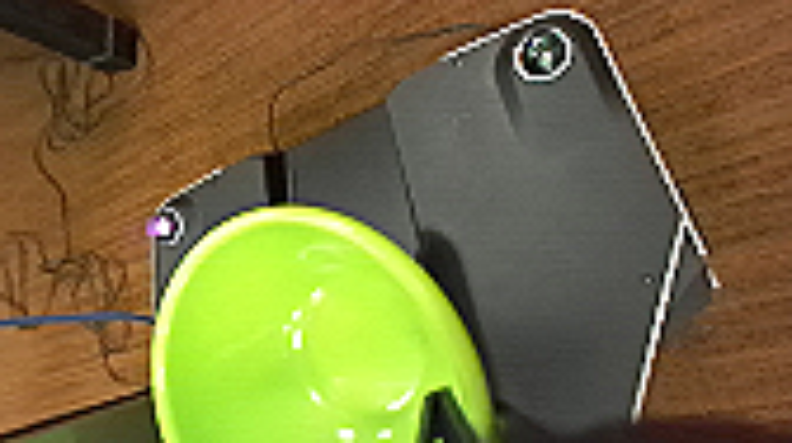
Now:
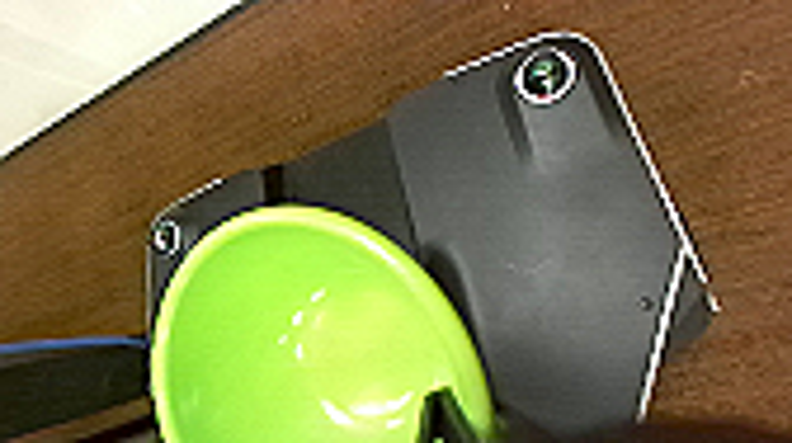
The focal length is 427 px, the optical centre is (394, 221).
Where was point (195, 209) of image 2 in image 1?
[196, 198]
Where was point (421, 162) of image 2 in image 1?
[420, 145]
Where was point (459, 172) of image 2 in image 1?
[458, 153]
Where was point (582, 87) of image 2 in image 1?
[580, 65]
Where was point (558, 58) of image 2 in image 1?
[556, 36]
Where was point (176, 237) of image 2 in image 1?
[180, 224]
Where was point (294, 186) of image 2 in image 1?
[295, 173]
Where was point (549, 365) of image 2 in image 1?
[548, 343]
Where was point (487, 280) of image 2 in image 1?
[487, 260]
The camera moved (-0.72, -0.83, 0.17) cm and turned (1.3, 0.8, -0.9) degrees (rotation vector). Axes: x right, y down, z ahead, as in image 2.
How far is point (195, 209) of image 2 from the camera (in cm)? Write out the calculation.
Same point in image 1: (196, 198)
Lens distortion: small
Without the rotation = (196, 198) rotated by (-1.3, -0.8, 0.9) degrees = (189, 204)
Shift in x = 189 - 195 = -6 px, too small to triangulate
Depth by eye ≈ 62.1 cm
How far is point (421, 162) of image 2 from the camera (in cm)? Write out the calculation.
Same point in image 1: (420, 145)
Lens distortion: small
Without the rotation = (420, 145) rotated by (-1.3, -0.8, 0.9) degrees = (415, 155)
Shift in y = 155 - 162 = -7 px, too small to triangulate
Depth by eye ≈ 47.1 cm
